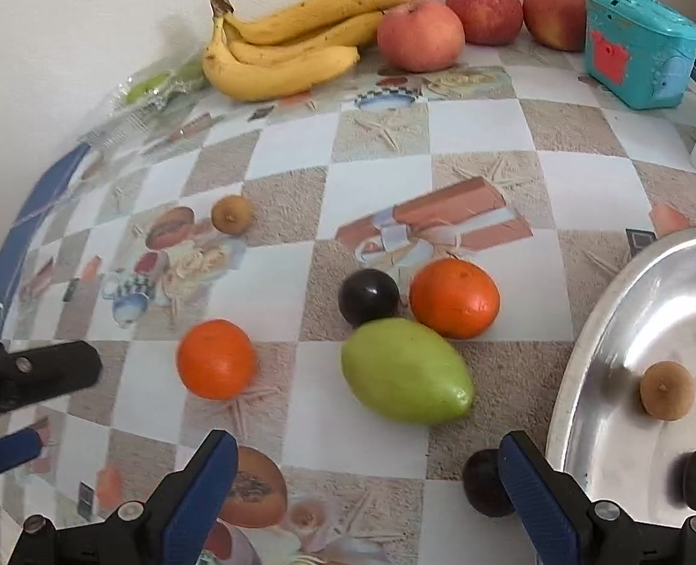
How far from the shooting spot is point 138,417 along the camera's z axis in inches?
7.51

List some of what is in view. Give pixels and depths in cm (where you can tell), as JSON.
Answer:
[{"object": "green mango", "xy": [406, 371], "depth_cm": 12.5}, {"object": "brown fruit", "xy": [668, 390], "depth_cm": 10.0}, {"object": "teal box", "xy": [638, 49]}, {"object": "dark plum", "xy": [368, 298], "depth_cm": 15.8}]

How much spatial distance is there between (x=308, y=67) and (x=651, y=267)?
291 mm

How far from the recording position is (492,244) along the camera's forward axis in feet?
0.58

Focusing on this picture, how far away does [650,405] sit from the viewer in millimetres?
107

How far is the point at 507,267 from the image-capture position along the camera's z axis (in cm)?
16.9

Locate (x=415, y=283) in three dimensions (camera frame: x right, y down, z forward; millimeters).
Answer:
(27, 0, 148)

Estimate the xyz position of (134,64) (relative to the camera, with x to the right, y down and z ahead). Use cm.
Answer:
(-31.2, -33.3, 41.0)

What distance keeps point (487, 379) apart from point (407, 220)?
9.5 cm

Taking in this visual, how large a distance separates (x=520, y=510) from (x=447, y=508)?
5.2cm

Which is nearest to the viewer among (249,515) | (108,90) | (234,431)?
(249,515)

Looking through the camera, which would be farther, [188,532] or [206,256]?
[206,256]

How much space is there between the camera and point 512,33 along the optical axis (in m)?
0.26

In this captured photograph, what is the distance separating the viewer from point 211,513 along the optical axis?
3.16 inches

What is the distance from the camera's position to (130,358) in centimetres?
21.6

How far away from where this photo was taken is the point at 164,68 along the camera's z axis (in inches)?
16.01

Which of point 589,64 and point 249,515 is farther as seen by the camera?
point 589,64
